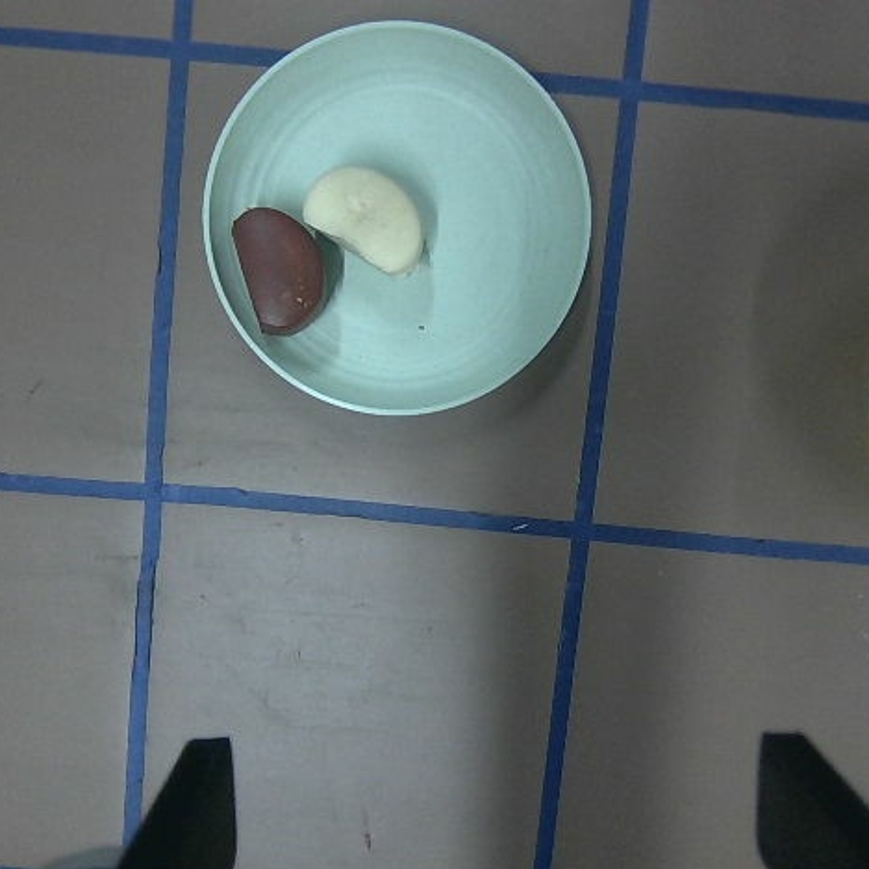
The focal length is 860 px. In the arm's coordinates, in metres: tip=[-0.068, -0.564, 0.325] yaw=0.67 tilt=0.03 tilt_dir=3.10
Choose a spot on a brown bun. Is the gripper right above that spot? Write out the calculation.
Brown bun: pixel (282, 271)
Spot straight below the gripper: (460, 501)
Gap right in the image ≈ -0.089 m
Gap up in the image ≈ 0.124 m
Image right, in the arm's axes = (cos(yaw), sin(yaw)) = (cos(0.67), sin(0.67)) = (0.784, 0.621)
Image up, in the arm's axes = (-sin(yaw), cos(yaw)) = (-0.621, 0.784)
Move = gap right × image right + gap up × image up = -0.089 × (0.784, 0.621) + 0.124 × (-0.621, 0.784) = (-0.147, 0.042) m
New position = tip + move = (-0.068, -0.564) + (-0.147, 0.042) = (-0.215, -0.522) m
Length of the move = √((-0.147)² + 0.042²) = 0.153 m
Lined up (within 0.02 m)? 0.153 ≥ 0.02, so no
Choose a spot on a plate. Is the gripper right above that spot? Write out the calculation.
Plate: pixel (493, 239)
Spot straight below the gripper: (460, 501)
Gap right in the image ≈ 0.019 m
Gap up in the image ≈ 0.143 m
Image right, in the arm's axes = (cos(yaw), sin(yaw)) = (cos(0.67), sin(0.67)) = (0.784, 0.621)
Image up, in the arm's axes = (-sin(yaw), cos(yaw)) = (-0.621, 0.784)
Move = gap right × image right + gap up × image up = 0.019 × (0.784, 0.621) + 0.143 × (-0.621, 0.784) = (-0.074, 0.124) m
New position = tip + move = (-0.068, -0.564) + (-0.074, 0.124) = (-0.142, -0.440) m
Length of the move = √((-0.074)² + 0.124²) = 0.144 m
Lined up (within 0.02 m)? 0.144 ≥ 0.02, so no
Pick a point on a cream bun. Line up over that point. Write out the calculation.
Cream bun: pixel (365, 217)
Spot straight below the gripper: (460, 501)
Gap right in the image ≈ -0.047 m
Gap up in the image ≈ 0.150 m
Image right, in the arm's axes = (cos(yaw), sin(yaw)) = (cos(0.67), sin(0.67)) = (0.784, 0.621)
Image up, in the arm's axes = (-sin(yaw), cos(yaw)) = (-0.621, 0.784)
Move = gap right × image right + gap up × image up = -0.047 × (0.784, 0.621) + 0.150 × (-0.621, 0.784) = (-0.130, 0.088) m
New position = tip + move = (-0.068, -0.564) + (-0.130, 0.088) = (-0.198, -0.476) m
Length of the move = √((-0.130)² + 0.088²) = 0.157 m
Lined up before the move (within 0.02 m)? 0.157 ≥ 0.02, so no
